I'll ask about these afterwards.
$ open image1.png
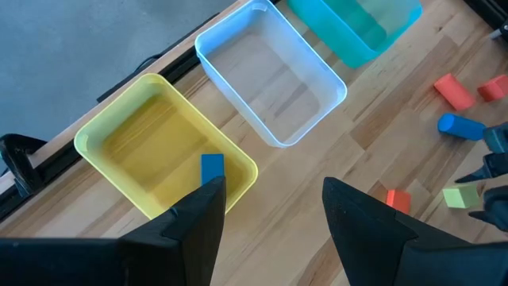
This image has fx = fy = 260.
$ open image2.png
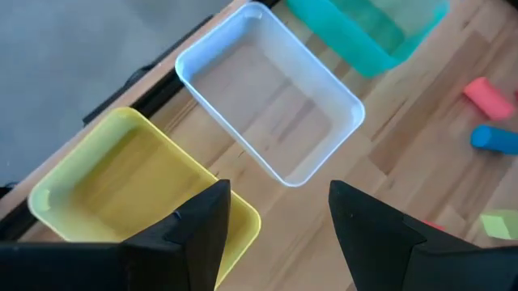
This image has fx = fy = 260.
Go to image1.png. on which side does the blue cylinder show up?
right

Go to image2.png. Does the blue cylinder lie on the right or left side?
right

